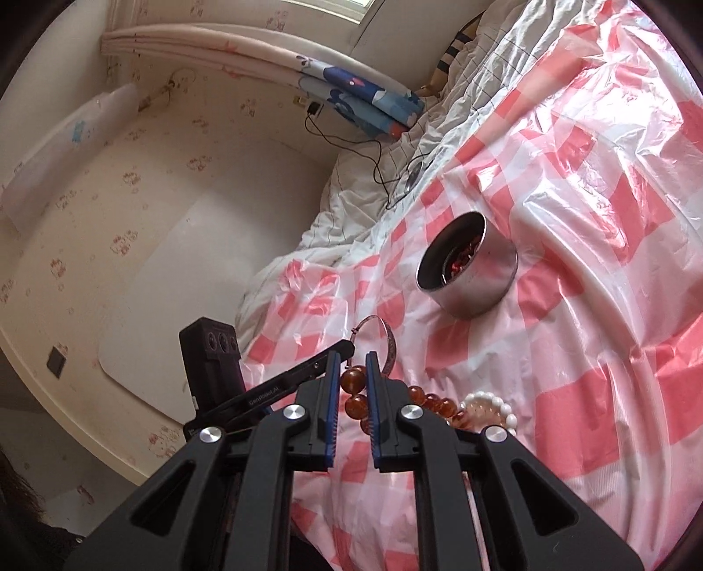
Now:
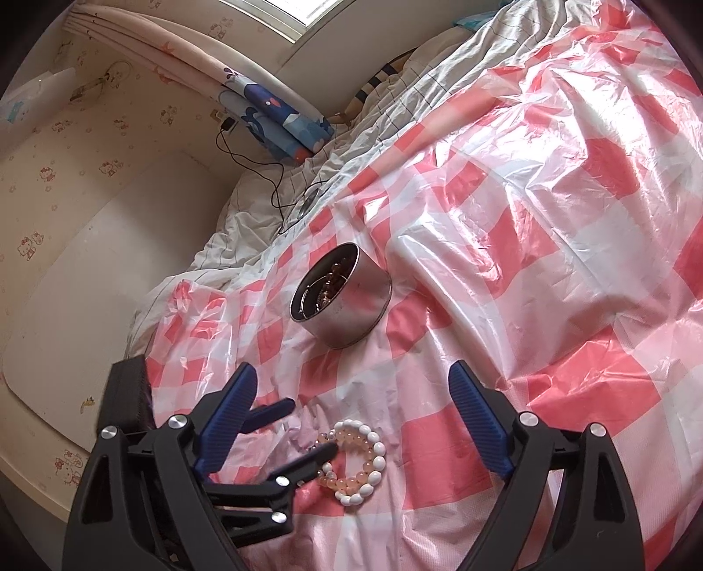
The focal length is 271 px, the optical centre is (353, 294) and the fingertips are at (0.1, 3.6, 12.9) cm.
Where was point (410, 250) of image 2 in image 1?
[537, 217]
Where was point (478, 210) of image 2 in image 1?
[594, 176]
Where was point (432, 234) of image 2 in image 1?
[555, 200]
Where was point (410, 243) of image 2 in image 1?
[535, 210]
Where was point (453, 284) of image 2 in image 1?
[583, 251]
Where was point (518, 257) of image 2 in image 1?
[641, 223]
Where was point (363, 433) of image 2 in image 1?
[496, 405]
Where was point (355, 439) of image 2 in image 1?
[487, 412]
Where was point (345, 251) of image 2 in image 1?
[470, 220]
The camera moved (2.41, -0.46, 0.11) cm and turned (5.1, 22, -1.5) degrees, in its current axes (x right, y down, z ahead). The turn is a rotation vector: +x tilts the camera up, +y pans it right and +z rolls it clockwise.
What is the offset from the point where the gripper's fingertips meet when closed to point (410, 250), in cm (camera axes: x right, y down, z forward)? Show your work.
In image 1: (537, 217)
Lens distortion: too large to triangulate
Estimated depth ~ 21.6 cm
Right of the camera ~ 4.7 cm
Down from the camera ~ -3.6 cm
From the fingertips = (right, down, depth) - fingertips = (4.7, -3.6, 21.6) - (0.1, 3.6, 12.9) = (4.6, -7.2, 8.7) cm
Would closing now pinch that exact spot? no
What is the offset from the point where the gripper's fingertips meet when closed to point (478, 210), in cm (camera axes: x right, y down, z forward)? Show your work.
In image 1: (594, 176)
Lens distortion: too large to triangulate
Estimated depth ~ 19.5 cm
Right of the camera ~ 10.1 cm
Down from the camera ~ -6.8 cm
From the fingertips = (right, down, depth) - fingertips = (10.1, -6.8, 19.5) - (0.1, 3.6, 12.9) = (10.0, -10.4, 6.6) cm
Would closing now pinch that exact spot? no
